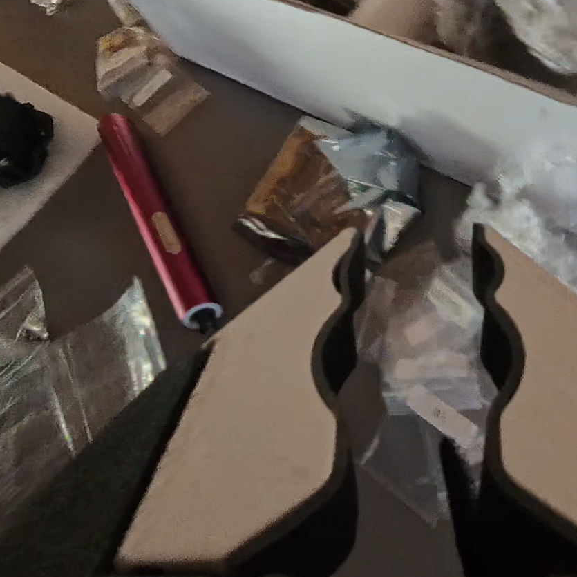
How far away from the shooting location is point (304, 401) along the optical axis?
0.278 ft

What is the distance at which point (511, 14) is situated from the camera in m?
0.168

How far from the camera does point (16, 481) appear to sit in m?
0.306

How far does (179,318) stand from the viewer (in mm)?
305
